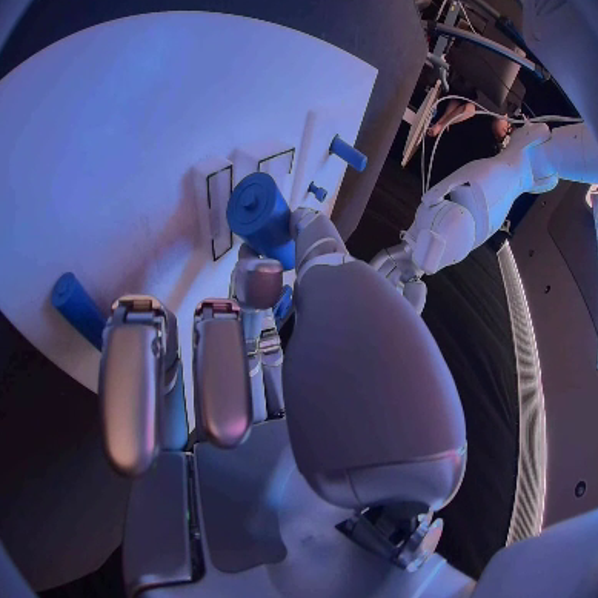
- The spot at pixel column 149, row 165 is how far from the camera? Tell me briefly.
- 7.5cm, roughly.
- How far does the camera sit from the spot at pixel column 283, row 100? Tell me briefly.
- That's 12.5cm.
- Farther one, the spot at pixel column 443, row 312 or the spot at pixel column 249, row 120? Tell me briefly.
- Looks like the spot at pixel column 443, row 312.
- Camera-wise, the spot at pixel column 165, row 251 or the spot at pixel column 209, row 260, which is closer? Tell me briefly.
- Closer: the spot at pixel column 165, row 251
